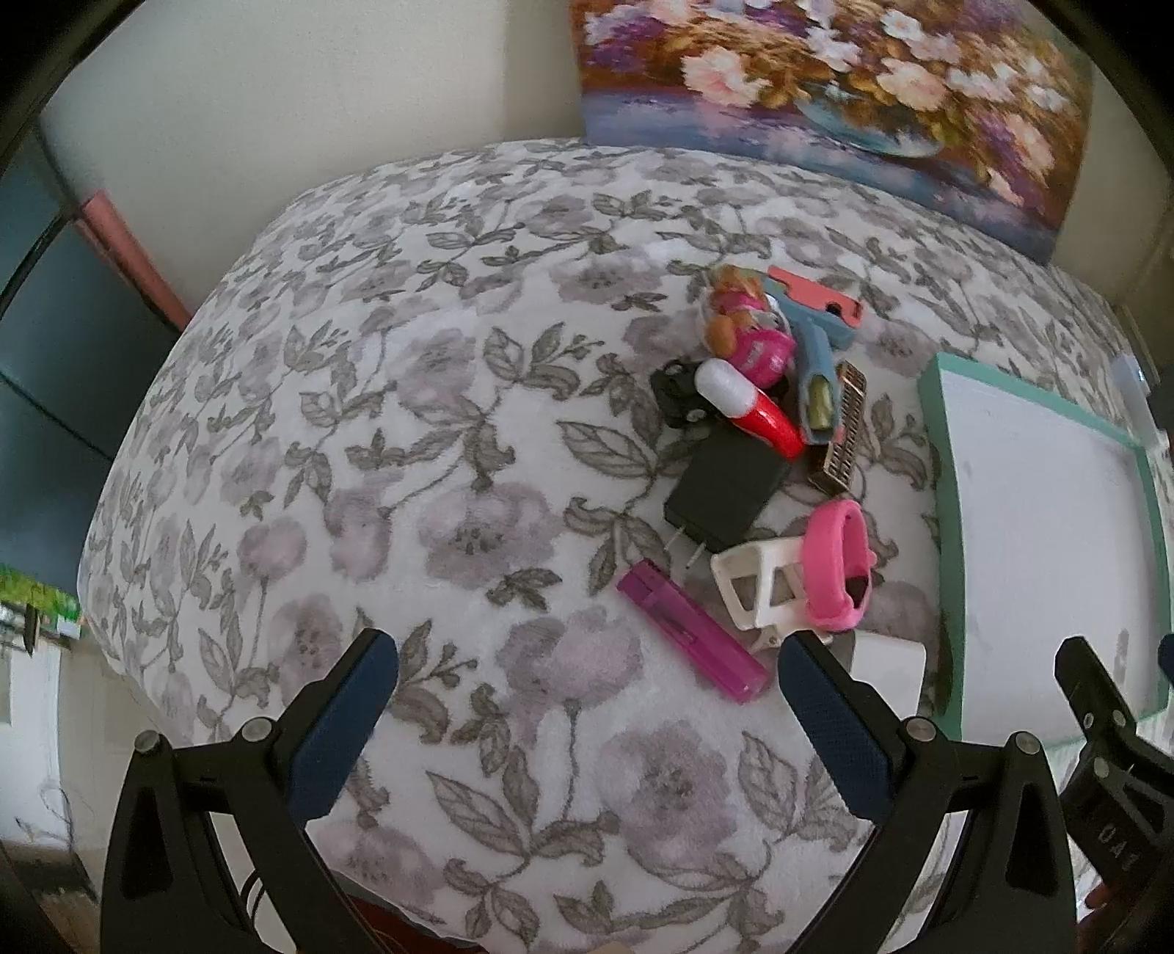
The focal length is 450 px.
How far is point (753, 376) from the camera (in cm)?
19.0
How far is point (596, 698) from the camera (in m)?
0.190
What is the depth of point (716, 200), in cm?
31.8
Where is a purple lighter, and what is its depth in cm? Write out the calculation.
Position in the image: (690, 632)
Edges: (679, 649), (709, 616)
Apparent size = sqrt((709 - 679)^2 + (649 - 616)^2) = 45 px
Physical size: about 2.0 cm
Depth = focal length * physical size / apparent size = 450 * 2.0 / 45 = 20.0 cm
